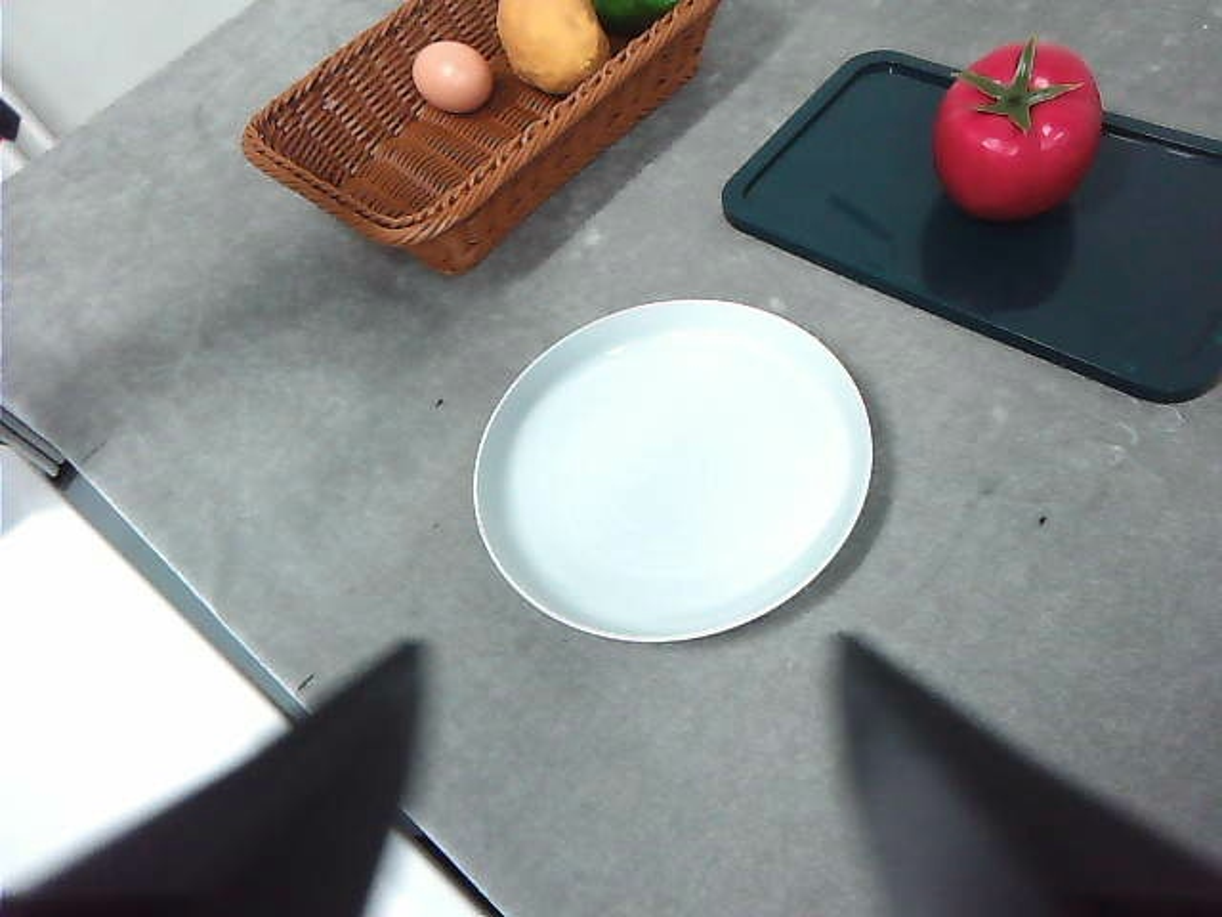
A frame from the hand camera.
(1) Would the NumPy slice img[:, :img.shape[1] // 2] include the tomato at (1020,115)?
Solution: no
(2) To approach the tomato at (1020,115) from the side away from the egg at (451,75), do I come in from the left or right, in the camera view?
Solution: right
